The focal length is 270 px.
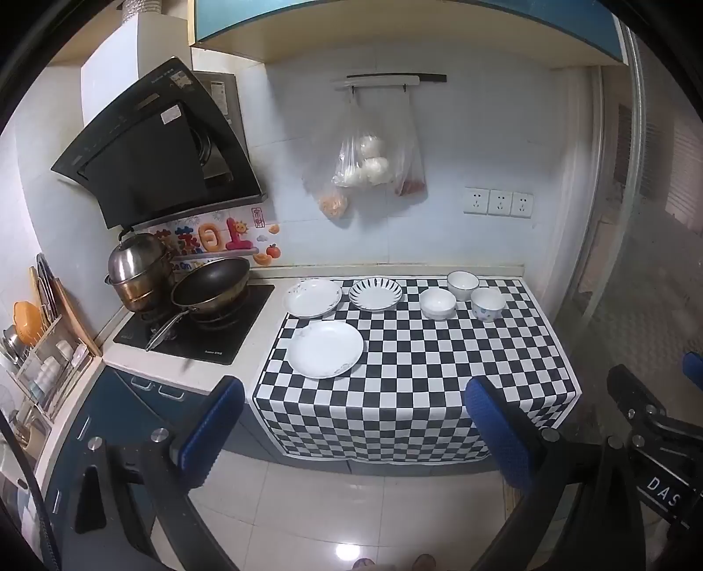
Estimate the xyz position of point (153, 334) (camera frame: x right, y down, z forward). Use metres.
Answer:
(-0.832, 0.156, 0.895)

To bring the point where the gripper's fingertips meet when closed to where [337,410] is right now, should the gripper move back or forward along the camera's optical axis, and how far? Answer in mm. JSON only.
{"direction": "forward", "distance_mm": 494}

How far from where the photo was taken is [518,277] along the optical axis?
38.27 inches

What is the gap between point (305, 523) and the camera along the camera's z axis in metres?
0.933

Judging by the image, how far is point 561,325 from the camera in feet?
2.663

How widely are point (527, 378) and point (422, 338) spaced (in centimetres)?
33.9

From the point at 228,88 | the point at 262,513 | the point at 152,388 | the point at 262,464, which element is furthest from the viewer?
the point at 262,464

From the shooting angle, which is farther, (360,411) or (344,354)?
(344,354)

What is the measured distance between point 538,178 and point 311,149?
811 millimetres

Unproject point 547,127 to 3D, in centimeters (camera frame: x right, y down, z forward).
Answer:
(67.6, -58.8, 60.5)

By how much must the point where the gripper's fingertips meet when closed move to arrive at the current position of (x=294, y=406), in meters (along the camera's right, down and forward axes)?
(-0.147, 0.245, 0.509)

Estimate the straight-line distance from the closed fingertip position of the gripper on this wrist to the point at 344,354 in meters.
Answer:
0.641

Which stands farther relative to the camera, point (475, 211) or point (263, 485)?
point (263, 485)

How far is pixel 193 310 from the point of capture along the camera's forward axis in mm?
764

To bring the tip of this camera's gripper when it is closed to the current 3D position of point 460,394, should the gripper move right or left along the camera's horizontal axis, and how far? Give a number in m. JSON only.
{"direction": "right", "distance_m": 0.273}

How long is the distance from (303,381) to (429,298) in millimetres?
478

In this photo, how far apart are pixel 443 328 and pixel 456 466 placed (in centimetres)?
67.0

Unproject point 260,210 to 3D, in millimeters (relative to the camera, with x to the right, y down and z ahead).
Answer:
(-357, -339, 970)

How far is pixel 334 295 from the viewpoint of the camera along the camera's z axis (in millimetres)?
965

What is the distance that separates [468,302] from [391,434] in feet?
1.693

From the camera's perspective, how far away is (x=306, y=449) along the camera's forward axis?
79.0 centimetres

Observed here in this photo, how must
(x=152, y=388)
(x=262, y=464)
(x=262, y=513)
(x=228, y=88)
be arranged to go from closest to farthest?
(x=228, y=88) < (x=152, y=388) < (x=262, y=513) < (x=262, y=464)

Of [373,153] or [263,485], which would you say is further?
[263,485]

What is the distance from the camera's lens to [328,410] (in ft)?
2.058

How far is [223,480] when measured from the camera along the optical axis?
3.616 feet

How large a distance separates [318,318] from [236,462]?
1.054m

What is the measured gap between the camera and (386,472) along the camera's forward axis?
102.2cm
